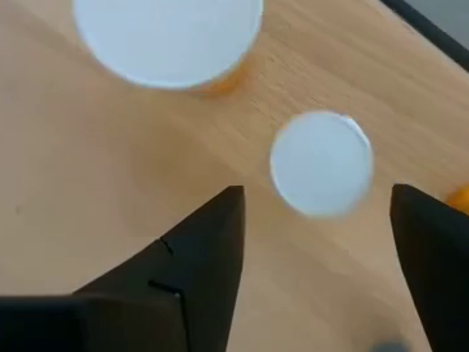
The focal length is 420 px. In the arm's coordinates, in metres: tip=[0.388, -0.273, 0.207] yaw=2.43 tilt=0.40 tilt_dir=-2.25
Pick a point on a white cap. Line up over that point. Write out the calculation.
White cap: at (320, 151)
Spot straight below the gripper: (327, 209)
Error right in the picture ≈ -0.002 m
Error up in the picture ≈ 0.015 m
Picture right, in the arm's axes = (cos(yaw), sin(yaw)) = (cos(2.43), sin(2.43)) = (-0.757, 0.653)
Picture up, in the arm's axes = (-sin(yaw), cos(yaw)) = (-0.653, -0.757)
Move = error right × picture right + error up × picture up = -0.002 × (-0.757, 0.653) + 0.015 × (-0.653, -0.757) = (-0.008, -0.013) m
New position = tip + move = (0.388, -0.273) + (-0.008, -0.013) = (0.380, -0.286) m
Distance to move = √((-0.008)² + (-0.013)²) = 0.015 m
Lined up before the move (within 0.02 m)? 0.015 < 0.02, so yes
